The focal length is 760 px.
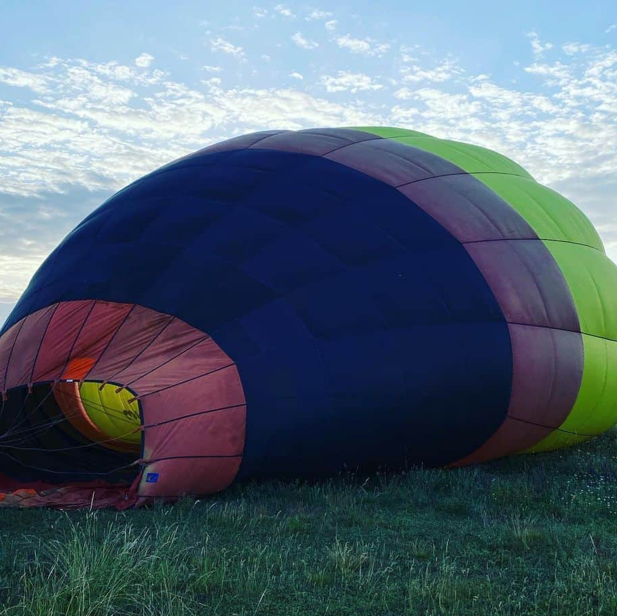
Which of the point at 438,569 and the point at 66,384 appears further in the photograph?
the point at 66,384

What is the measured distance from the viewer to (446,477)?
768cm

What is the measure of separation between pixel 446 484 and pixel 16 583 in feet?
14.6

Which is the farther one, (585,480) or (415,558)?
(585,480)

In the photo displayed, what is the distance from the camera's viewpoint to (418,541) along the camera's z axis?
5.46 metres

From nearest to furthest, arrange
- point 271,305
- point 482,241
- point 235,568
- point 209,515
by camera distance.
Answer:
point 235,568 → point 209,515 → point 271,305 → point 482,241

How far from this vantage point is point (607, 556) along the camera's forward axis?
5165 millimetres

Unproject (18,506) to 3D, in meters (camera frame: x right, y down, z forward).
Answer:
(-2.57, 1.76, 6.70)

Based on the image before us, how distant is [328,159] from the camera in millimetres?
8948

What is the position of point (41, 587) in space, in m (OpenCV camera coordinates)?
(-1.44, 1.51, 4.08)

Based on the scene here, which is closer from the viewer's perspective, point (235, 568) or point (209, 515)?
point (235, 568)

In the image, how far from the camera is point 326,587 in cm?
437

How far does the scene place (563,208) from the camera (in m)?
10.6

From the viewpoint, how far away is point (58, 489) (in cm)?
742

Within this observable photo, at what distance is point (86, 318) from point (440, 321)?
3.56m

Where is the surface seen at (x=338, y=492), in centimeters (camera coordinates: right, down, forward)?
(28, 172, 707)

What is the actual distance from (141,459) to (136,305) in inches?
59.9

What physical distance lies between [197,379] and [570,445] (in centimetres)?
570

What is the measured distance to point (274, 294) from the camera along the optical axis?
287 inches

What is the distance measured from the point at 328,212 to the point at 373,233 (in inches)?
20.9

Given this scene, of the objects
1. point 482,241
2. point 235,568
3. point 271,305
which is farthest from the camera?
point 482,241

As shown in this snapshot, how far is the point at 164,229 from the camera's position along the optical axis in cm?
795

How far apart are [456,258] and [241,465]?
129 inches
